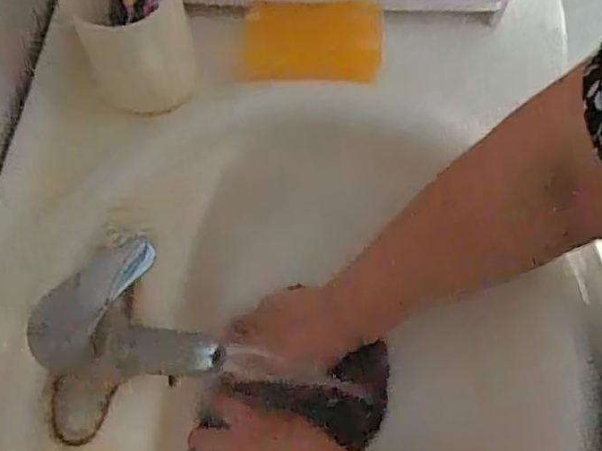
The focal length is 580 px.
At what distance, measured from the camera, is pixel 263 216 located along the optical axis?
510mm

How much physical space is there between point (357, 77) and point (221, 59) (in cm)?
11.1

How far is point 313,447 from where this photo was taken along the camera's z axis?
1.399 feet

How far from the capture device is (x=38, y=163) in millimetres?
439

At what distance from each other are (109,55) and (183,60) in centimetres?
5.6

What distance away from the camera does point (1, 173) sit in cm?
42.4

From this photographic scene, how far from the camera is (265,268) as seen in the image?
20.39 inches

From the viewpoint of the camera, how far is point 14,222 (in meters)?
0.435

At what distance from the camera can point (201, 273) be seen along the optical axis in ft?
1.660

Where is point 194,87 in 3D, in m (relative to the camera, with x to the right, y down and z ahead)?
(-0.087, -0.106, 0.482)

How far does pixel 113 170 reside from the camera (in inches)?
18.34

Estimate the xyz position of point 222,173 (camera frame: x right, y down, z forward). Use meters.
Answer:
(-0.068, -0.039, 0.493)

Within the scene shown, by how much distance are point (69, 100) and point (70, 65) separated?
0.025m

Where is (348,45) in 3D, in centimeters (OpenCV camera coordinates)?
(3.5, -13.7, 48.6)

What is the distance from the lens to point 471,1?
19.94 inches
